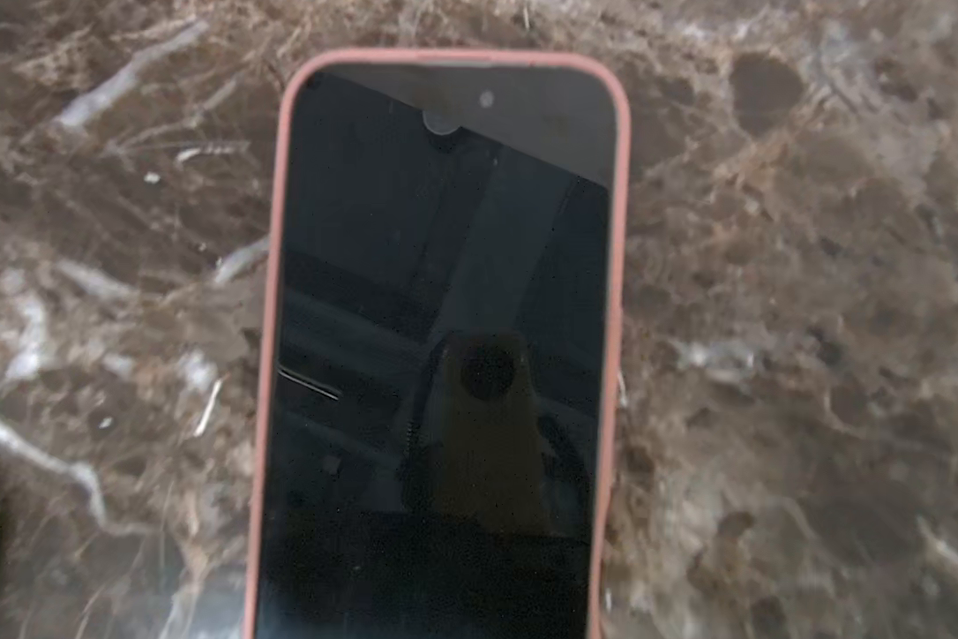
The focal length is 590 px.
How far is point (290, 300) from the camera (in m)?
0.136
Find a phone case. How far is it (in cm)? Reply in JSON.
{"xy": [512, 58], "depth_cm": 13.5}
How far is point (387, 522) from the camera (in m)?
0.132
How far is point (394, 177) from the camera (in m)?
0.134
